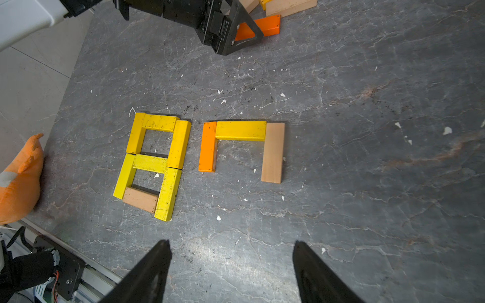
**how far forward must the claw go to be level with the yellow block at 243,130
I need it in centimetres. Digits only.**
21.3

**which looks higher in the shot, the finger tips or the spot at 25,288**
The finger tips.

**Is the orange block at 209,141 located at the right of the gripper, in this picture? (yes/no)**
No.

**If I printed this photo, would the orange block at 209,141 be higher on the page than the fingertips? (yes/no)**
Yes.

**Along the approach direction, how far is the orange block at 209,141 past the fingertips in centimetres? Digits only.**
22.3

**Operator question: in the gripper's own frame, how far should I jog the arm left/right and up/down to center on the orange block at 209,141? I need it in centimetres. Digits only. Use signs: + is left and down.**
4.6, 3.5

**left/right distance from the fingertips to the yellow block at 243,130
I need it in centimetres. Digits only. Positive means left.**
-1.4

